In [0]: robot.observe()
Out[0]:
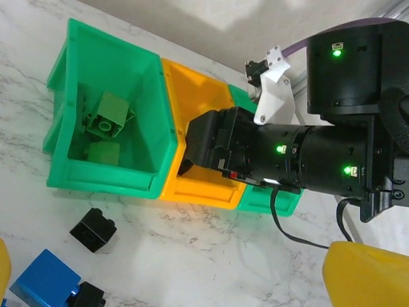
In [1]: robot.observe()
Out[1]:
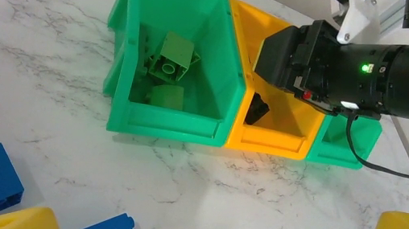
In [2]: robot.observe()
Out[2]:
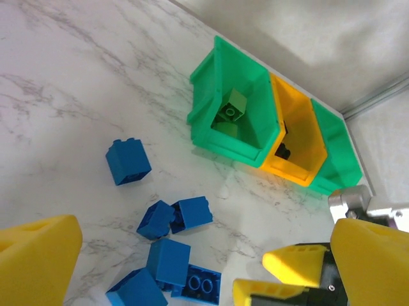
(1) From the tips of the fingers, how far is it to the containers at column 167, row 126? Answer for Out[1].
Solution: About 20.6 cm straight-line.
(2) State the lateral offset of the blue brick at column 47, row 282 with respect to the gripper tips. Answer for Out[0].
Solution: 9.2 cm to the left or so.
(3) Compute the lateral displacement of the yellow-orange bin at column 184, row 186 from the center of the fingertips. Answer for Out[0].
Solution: About 1.9 cm to the right.
